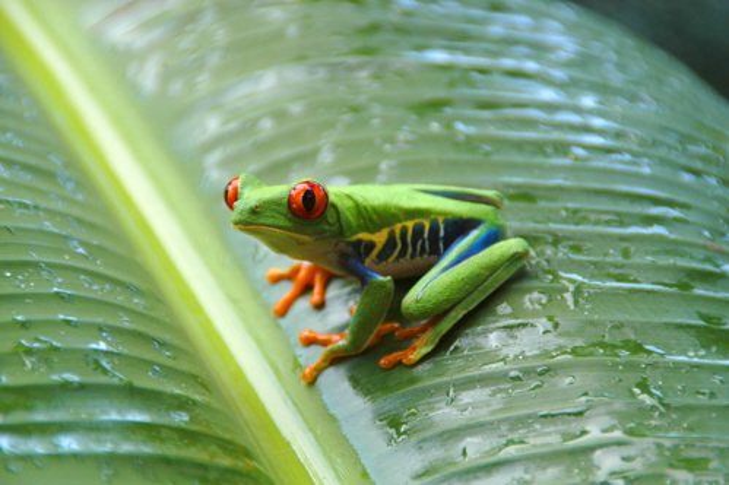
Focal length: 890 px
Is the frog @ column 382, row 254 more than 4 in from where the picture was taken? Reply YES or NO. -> YES.
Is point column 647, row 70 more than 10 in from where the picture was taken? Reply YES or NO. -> NO.
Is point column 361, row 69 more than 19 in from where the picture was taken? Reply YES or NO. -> NO.
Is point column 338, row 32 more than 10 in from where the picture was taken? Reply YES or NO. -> NO.
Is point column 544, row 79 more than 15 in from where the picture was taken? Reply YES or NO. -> NO.
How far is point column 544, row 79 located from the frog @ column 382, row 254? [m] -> Approximately 0.057 m.
